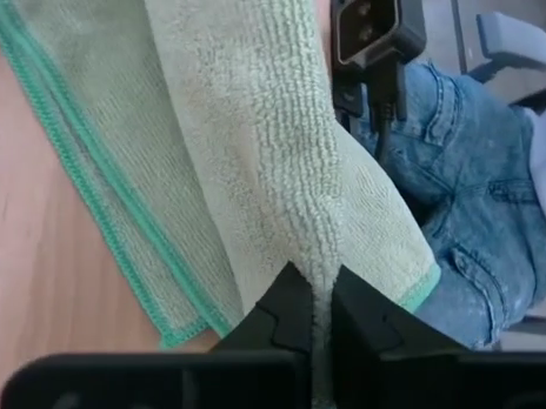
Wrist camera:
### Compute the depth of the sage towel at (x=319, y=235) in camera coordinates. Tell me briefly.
Its depth is about 10 cm.

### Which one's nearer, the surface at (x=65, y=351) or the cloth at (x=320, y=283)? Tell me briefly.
The cloth at (x=320, y=283).

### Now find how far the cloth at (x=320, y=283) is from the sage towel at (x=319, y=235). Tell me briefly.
I get 2 cm.

